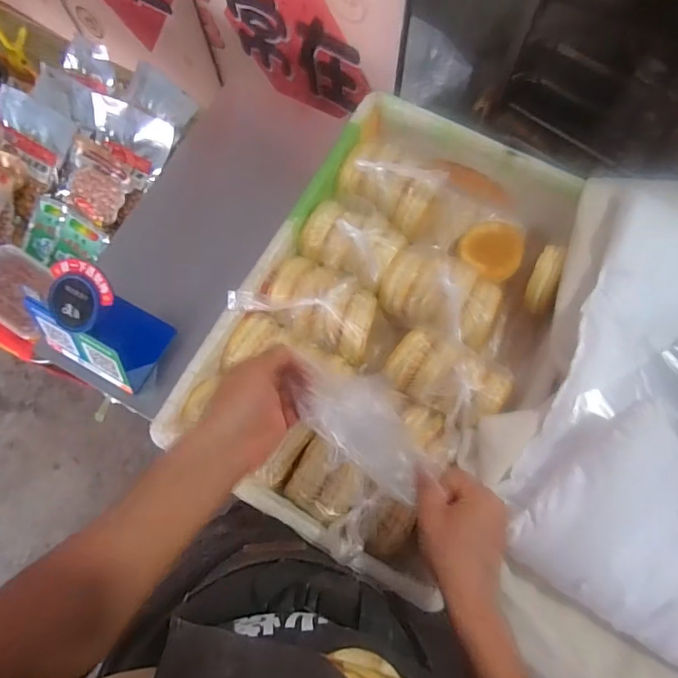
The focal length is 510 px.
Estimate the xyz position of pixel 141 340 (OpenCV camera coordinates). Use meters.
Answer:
(-0.303, 0.002, 0.776)

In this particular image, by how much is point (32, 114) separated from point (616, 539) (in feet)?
3.672

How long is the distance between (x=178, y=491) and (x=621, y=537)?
413mm

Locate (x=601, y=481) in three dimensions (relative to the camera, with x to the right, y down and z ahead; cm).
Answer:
(24.5, 13.2, 47.3)

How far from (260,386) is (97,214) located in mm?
643

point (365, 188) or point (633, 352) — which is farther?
point (365, 188)

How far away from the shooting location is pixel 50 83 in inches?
38.83

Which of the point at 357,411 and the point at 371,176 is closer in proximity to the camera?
the point at 357,411

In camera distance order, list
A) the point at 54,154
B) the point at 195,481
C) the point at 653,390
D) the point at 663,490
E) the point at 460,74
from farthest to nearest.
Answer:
the point at 460,74 → the point at 54,154 → the point at 653,390 → the point at 663,490 → the point at 195,481

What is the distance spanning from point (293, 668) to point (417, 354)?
0.427 metres

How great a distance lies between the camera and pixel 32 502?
1562mm

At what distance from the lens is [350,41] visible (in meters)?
0.895

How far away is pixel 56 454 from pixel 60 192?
3.191ft

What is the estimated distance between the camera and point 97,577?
38.1 cm

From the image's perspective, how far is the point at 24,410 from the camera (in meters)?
1.645

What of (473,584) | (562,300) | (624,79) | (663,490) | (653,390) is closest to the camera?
(473,584)

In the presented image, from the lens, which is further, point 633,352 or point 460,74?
point 460,74

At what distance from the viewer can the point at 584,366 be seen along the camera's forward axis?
0.565 metres

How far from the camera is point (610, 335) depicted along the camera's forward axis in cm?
58.8

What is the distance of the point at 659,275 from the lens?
2.017ft

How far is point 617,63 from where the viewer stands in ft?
3.640

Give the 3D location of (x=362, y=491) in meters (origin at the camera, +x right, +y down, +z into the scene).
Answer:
(0.028, 0.185, 0.614)

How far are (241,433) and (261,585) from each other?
148mm
